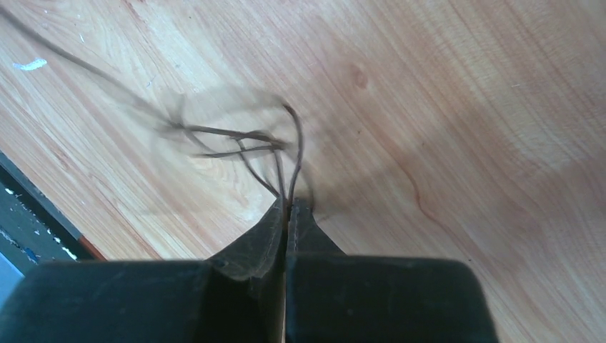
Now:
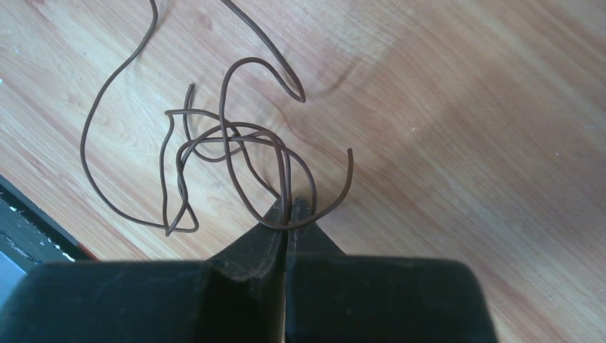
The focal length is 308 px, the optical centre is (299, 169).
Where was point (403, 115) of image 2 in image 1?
[557, 223]
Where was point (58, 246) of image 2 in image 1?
[58, 240]
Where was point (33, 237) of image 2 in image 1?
[26, 224]
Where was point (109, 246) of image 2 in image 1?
[129, 253]
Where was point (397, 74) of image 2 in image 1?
[569, 187]
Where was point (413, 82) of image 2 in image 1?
[584, 198]
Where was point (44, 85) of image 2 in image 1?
[106, 82]
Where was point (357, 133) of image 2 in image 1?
[495, 226]
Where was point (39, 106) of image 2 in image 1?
[90, 101]
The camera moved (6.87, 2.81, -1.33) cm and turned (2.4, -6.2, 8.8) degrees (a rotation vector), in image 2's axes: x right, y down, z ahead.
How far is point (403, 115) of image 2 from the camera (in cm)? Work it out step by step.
Same point in image 1: (557, 223)
Lens distortion: small
Corrected for the turn = (557, 223) rotated by (-2.4, 6.2, -8.8) degrees = (629, 195)
Shift in x = 629 - 403 = 226 px
Pixels from centre = 629 - 299 = 330 px
Depth = (focal length * move right - pixels from centre * move ahead) / shift = (308 * 6.87 - 330 * (-1.33)) / 226 = (2115.96 - (-438.9)) / 226 = 2554.86 / 226 = 11.3 cm
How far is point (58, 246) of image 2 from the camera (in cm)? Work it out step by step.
Same point in image 1: (58, 240)
Lens distortion: small
Corrected for the turn = (58, 240) rotated by (-2.4, 6.2, -8.8) degrees = (118, 280)
Shift in x = 118 - 58 = 60 px
Pixels from centre = 118 - 299 = -181 px
Depth = (focal length * move right - pixels from centre * move ahead) / shift = (308 * 6.87 - (-181) * (-1.33)) / 60 = (2115.96 - 240.73) / 60 = 1875.23 / 60 = 31.3 cm
